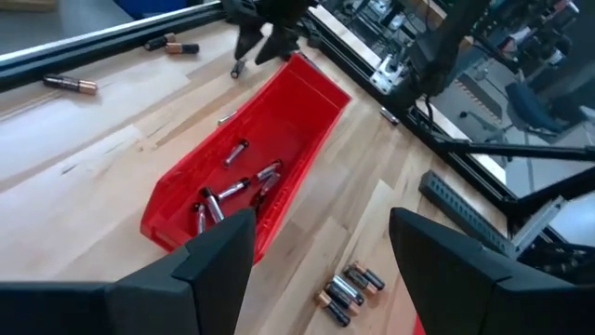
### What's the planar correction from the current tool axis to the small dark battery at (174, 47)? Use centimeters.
The alignment correction needed for the small dark battery at (174, 47) in the tool frame is 19.6 centimeters to the left and 7.4 centimeters up.

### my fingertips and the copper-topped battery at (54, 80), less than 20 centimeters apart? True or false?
False.

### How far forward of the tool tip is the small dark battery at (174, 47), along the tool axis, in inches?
Along the tool axis, the small dark battery at (174, 47) sits beyond the tool tip by 14.9 inches.

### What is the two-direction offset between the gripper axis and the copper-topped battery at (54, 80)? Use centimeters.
To line the gripper up with the copper-topped battery at (54, 80) in its own frame, it should move 28.3 centimeters to the left and 3.6 centimeters up.

